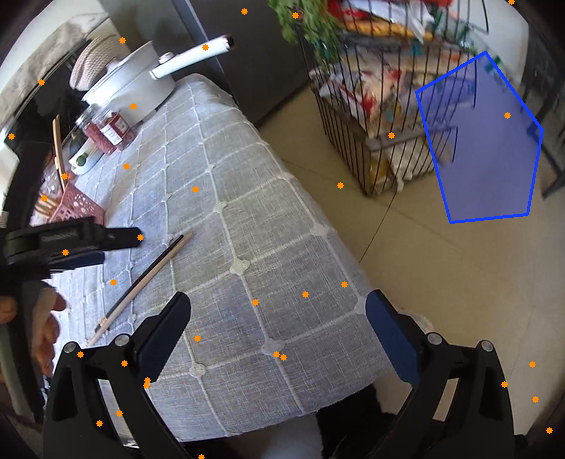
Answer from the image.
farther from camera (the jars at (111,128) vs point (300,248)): the jars at (111,128)
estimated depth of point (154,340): 67 millimeters
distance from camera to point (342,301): 147 millimeters
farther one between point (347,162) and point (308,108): point (308,108)
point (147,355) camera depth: 61 millimeters
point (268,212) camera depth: 197 millimeters
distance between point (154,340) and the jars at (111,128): 501 millimeters
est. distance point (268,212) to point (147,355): 156 millimeters
